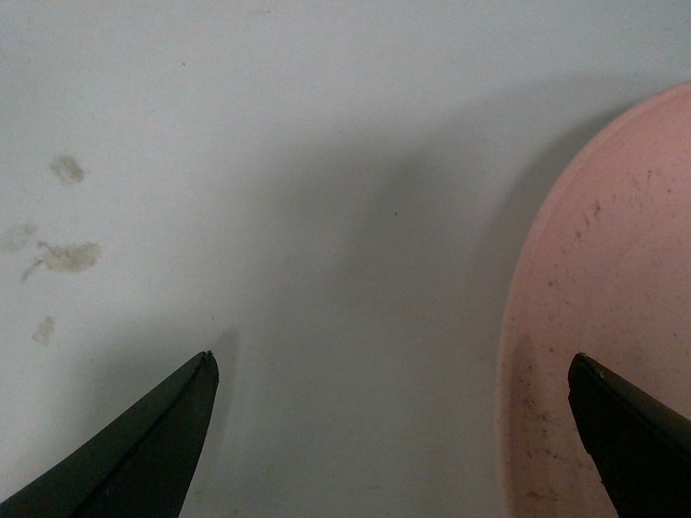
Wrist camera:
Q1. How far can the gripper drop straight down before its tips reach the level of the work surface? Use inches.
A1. 0.7

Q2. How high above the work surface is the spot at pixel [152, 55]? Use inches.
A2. 0.0

